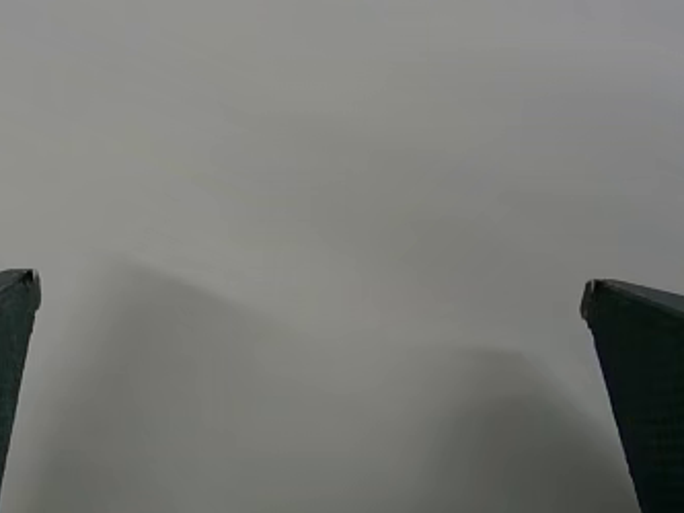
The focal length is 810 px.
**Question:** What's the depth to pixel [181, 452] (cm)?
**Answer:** 10.3 centimeters

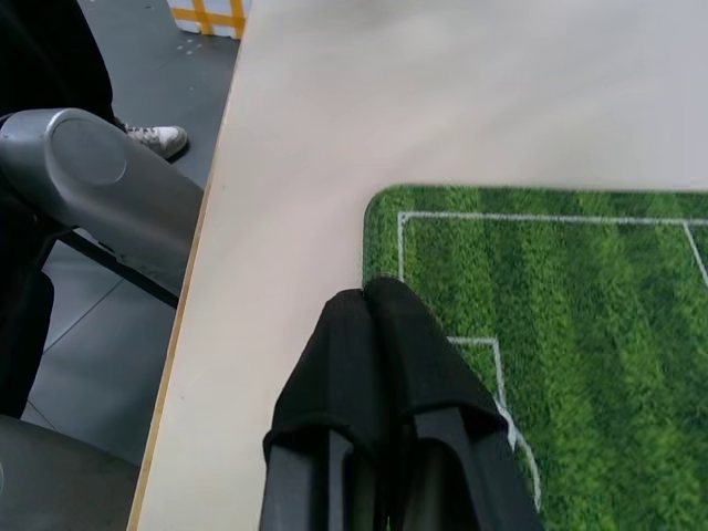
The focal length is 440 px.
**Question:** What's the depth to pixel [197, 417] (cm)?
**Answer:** 12.9 centimeters

